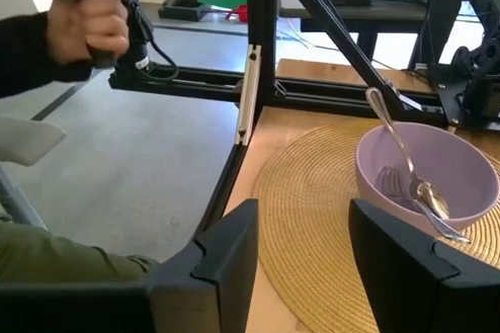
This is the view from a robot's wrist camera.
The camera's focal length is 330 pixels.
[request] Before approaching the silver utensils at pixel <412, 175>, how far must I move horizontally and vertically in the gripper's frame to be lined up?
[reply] Right 6.1 inches, down 4.3 inches.
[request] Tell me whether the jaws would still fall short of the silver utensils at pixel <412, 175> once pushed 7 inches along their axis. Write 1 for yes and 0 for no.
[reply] 1
